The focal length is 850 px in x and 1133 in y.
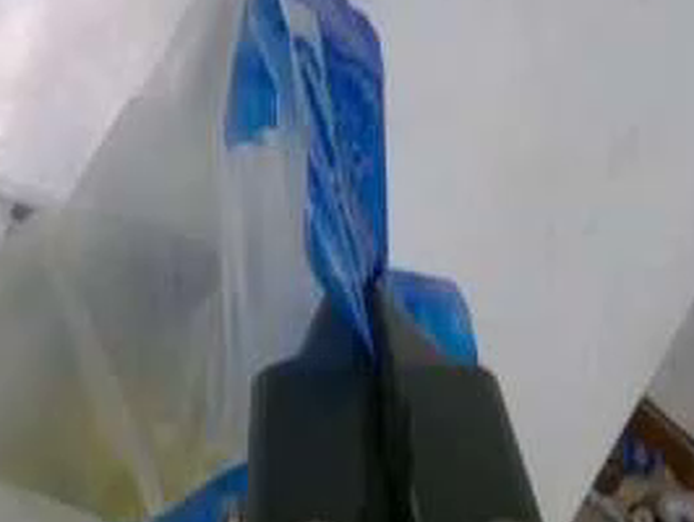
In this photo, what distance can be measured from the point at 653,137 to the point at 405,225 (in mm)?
208

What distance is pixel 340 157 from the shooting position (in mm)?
139

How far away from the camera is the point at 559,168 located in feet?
1.720

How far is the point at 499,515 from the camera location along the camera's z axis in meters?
0.096

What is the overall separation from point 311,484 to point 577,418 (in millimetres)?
588

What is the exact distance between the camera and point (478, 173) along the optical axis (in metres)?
0.480

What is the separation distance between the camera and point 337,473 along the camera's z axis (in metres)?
0.102

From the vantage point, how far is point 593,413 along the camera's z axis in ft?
2.190

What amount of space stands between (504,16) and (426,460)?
1.220 ft

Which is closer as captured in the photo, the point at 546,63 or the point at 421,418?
the point at 421,418

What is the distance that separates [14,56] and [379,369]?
19.8 centimetres

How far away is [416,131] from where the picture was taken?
439 millimetres

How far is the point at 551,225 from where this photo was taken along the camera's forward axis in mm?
540

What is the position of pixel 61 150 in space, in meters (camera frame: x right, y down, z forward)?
(-0.093, -0.027, 0.272)

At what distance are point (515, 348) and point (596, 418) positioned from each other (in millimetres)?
144

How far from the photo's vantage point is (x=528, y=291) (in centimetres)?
55.2

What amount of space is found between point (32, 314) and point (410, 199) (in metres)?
0.235

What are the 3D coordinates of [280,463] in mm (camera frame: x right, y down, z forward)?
(-8, 19, 104)

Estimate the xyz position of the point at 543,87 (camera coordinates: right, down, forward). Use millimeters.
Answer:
(110, -72, 487)
